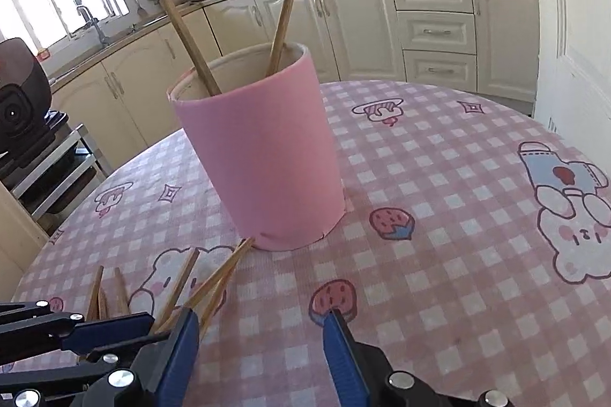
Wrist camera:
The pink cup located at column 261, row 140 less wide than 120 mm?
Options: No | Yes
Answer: Yes
